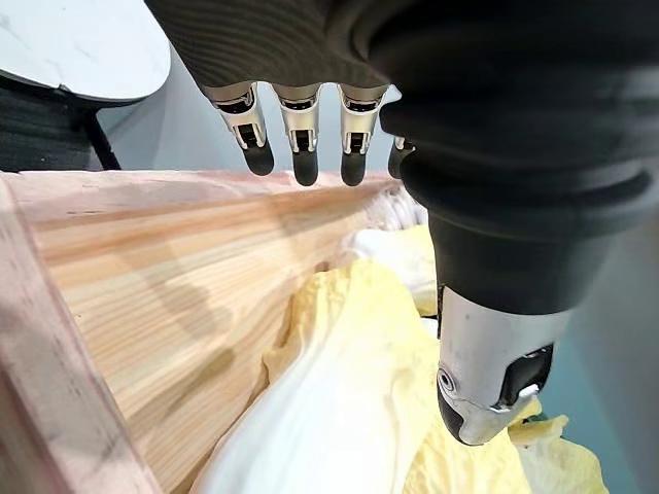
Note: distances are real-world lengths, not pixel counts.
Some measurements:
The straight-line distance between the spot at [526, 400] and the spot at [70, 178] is 162 mm.
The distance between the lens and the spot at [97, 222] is 124 mm.
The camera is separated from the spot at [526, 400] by 79 mm.
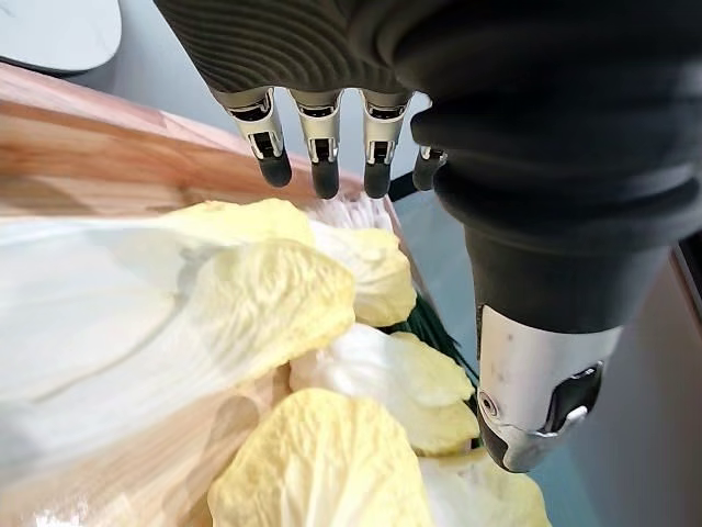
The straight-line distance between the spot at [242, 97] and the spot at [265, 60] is 27 mm.
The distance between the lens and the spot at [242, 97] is 109 mm.
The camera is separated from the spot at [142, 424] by 119 mm.
